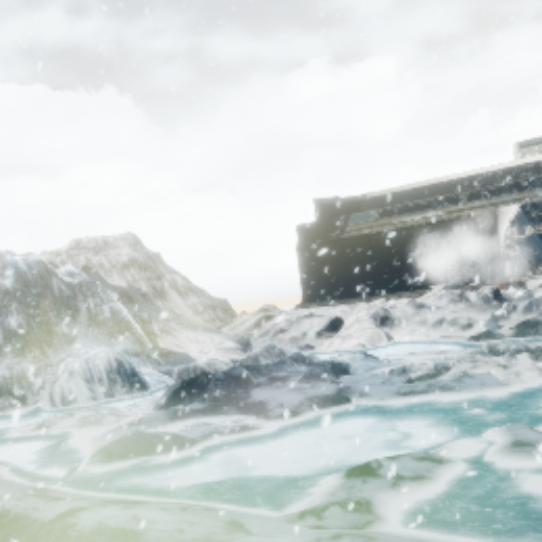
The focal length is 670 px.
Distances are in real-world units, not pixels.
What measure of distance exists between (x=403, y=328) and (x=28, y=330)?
1293cm

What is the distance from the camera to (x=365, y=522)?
774 centimetres

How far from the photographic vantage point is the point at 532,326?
67.3 feet

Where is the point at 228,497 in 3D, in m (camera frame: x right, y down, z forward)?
(-0.64, 3.43, 9.75)

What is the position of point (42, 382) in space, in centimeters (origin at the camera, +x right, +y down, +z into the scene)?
(-733, 358, 2029)

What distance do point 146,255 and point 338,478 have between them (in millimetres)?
22408

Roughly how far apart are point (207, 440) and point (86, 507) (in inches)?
171

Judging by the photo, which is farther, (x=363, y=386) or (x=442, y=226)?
(x=442, y=226)

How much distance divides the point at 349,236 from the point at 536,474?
2174cm

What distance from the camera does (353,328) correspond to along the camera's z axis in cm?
2413

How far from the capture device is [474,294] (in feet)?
79.5

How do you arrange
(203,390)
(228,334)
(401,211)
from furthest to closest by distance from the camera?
(401,211), (228,334), (203,390)

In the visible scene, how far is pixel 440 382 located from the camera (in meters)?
14.8

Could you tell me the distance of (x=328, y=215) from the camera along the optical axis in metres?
33.8

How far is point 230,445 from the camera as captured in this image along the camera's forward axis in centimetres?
1258

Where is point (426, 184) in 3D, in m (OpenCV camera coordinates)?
(6.44, -3.46, 32.06)

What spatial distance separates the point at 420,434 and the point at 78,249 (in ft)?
70.3

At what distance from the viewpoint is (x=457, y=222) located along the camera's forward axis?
92.5 feet

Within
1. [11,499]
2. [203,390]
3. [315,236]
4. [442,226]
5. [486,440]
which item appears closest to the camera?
[11,499]

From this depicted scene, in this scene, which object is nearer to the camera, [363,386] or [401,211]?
[363,386]

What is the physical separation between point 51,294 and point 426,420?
16577 mm

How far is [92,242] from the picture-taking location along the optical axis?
30224 millimetres
